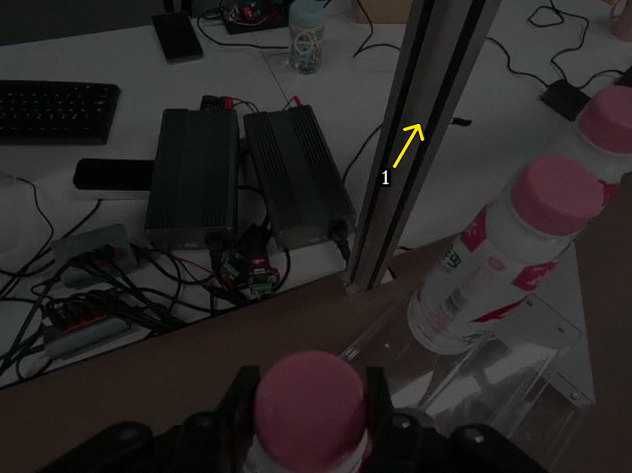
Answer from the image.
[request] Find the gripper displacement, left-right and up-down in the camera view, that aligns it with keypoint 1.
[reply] Needs 2.7 in to the right and 5.1 in up to point at keypoint 1.
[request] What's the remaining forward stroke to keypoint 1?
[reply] 6.6 in along the approach axis.
